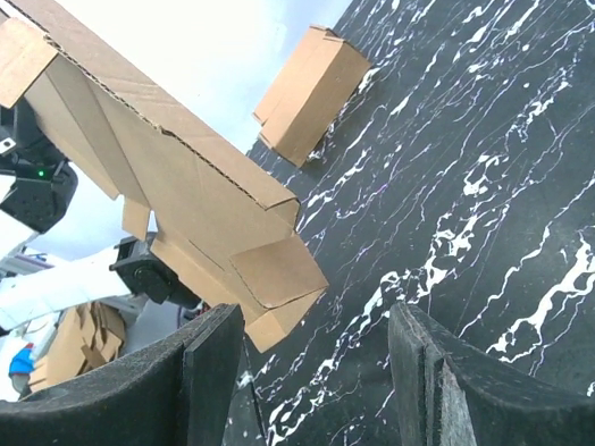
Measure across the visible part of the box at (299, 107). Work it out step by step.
True span ≈ 17.7 cm
Edges: (272, 148), (344, 41)
Span in the image = sqrt((344 - 272)^2 + (148 - 41)^2) = 129 px
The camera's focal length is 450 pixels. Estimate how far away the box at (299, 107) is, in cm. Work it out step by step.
Depth = focal length * true span / span in the image = 450 * 17.7 / 129 = 61.7 cm
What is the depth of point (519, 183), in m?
0.348
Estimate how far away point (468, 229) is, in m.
0.367
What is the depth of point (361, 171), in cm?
53.1
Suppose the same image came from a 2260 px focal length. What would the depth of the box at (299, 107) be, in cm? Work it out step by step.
Depth = focal length * true span / span in the image = 2260 * 17.7 / 129 = 310.1 cm
